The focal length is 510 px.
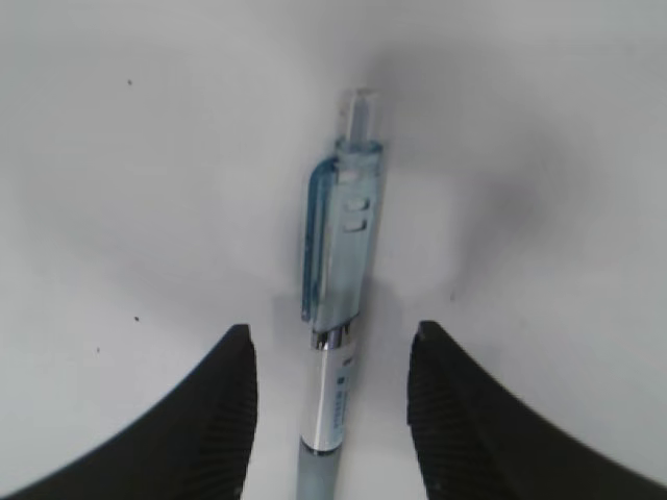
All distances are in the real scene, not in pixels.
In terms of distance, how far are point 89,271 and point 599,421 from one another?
0.14 metres

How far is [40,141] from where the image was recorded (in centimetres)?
12.5

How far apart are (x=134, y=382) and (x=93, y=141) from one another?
7.2 centimetres

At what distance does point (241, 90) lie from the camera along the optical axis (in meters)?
0.12

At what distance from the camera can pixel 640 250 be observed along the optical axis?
0.394ft

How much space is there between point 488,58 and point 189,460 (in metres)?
0.09

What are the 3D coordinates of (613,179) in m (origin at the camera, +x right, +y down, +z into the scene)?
(0.062, -0.011, 0.115)

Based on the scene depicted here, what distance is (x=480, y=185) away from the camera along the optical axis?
0.12m

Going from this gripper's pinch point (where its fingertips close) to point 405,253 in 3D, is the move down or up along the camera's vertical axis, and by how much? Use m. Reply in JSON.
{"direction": "up", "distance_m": 0.020}

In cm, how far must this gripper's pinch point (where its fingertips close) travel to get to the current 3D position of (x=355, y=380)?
2.7

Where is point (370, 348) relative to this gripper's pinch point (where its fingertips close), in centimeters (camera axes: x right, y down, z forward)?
(1.1, 0.7, 1.7)

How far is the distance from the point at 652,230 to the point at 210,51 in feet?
0.35

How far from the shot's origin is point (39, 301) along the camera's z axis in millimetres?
143

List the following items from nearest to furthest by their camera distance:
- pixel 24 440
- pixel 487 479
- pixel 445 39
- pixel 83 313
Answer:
1. pixel 487 479
2. pixel 445 39
3. pixel 83 313
4. pixel 24 440

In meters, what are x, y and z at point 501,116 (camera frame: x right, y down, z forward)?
(0.036, -0.025, 0.112)

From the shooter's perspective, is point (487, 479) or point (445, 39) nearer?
point (487, 479)

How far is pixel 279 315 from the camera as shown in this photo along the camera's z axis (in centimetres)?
13.7

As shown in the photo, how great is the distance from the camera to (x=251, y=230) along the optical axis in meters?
0.13

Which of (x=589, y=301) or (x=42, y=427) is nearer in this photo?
(x=589, y=301)

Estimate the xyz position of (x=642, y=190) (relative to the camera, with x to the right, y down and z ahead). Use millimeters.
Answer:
(68, -9, 115)

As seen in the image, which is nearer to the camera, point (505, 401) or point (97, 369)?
point (505, 401)

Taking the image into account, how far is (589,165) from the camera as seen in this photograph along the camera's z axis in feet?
0.38

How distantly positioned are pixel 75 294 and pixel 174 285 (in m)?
0.03

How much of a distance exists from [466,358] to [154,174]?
0.08 meters

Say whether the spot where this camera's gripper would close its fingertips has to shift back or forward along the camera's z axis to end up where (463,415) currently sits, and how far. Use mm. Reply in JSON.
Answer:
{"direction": "back", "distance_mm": 41}

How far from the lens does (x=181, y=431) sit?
0.08 meters

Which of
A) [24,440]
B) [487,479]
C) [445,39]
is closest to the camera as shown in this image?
[487,479]
